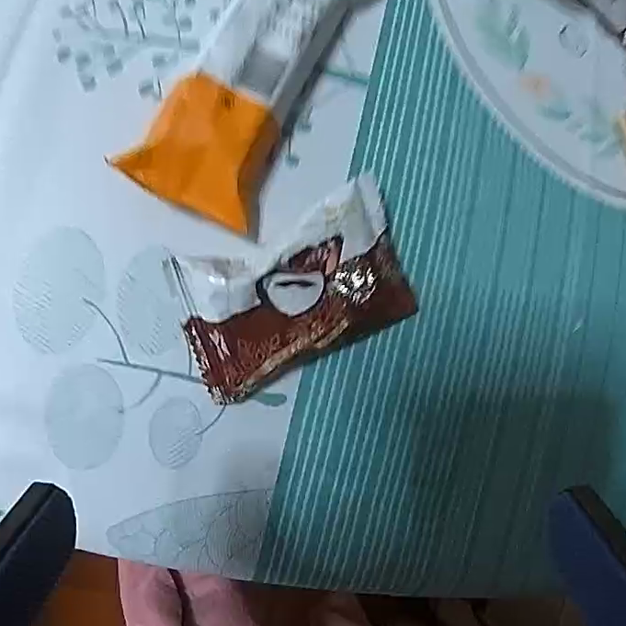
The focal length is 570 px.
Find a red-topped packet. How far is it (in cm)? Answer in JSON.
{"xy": [331, 285], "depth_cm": 20.4}
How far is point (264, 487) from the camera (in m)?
0.20
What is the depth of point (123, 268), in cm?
19.3
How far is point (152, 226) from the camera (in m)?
0.20
